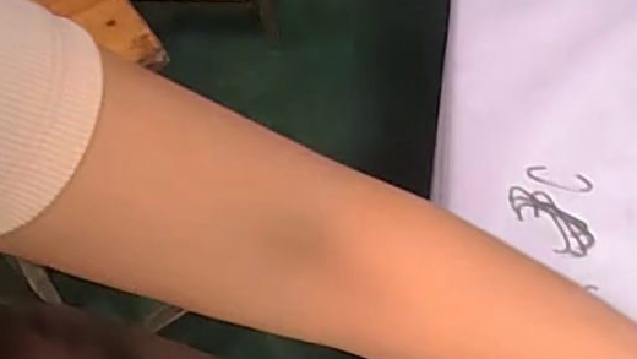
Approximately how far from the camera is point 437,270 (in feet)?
0.888

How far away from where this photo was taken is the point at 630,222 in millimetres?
429

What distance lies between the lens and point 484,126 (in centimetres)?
46.7

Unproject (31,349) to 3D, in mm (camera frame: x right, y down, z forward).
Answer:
(-177, 108, 446)

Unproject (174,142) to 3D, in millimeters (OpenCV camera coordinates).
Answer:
(-44, -10, 230)

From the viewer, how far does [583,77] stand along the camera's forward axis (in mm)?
477

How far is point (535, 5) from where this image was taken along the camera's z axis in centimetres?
50.8

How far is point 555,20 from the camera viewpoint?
0.500 m

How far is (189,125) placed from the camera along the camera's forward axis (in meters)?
0.236

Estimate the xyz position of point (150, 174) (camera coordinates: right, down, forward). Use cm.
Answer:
(-5.1, 0.0, 22.5)

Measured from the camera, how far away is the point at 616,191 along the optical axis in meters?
0.436

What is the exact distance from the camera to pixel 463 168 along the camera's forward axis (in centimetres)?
45.1
